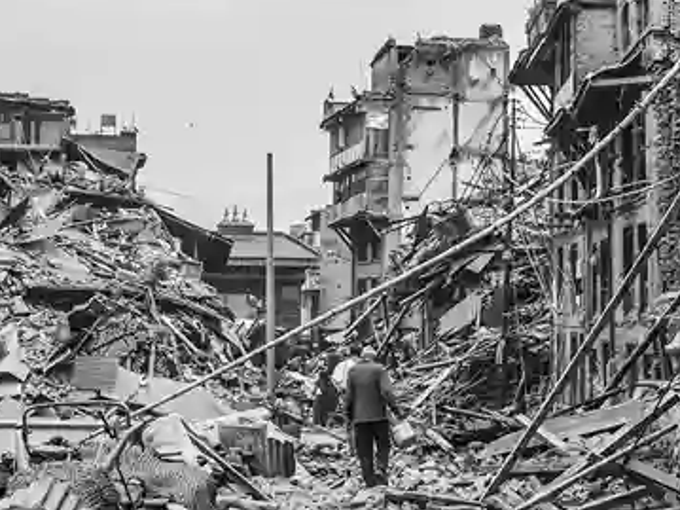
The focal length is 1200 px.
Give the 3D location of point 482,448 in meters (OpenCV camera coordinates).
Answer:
(2.93, 3.94, 24.89)

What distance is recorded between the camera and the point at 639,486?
53.9 feet

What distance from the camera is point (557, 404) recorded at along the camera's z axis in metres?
28.8

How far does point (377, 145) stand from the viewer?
2408 inches

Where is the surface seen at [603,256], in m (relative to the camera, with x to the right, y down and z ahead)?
(6.60, 0.03, 29.93)

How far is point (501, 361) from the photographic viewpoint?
32.6 metres

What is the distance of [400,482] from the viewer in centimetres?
1977

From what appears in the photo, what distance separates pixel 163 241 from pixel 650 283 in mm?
27594

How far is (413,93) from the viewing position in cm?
5906

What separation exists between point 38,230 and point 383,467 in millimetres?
31776

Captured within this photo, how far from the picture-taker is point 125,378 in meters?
34.0

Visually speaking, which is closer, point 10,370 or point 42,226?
point 10,370

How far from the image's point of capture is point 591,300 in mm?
30090

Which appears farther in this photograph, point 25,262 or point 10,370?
point 25,262

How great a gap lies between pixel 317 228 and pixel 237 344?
3273cm

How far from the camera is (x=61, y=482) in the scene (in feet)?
36.8

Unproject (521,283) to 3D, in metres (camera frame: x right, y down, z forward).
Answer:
(5.58, 0.85, 36.77)

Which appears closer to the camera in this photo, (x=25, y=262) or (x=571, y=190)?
(x=571, y=190)

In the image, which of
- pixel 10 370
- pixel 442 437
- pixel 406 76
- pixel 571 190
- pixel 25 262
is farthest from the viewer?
pixel 406 76

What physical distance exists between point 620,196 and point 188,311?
2120 centimetres

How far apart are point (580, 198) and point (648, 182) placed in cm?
558

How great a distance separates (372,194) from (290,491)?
1629 inches

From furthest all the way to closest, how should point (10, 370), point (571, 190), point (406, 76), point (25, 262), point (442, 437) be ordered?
1. point (406, 76)
2. point (25, 262)
3. point (10, 370)
4. point (571, 190)
5. point (442, 437)
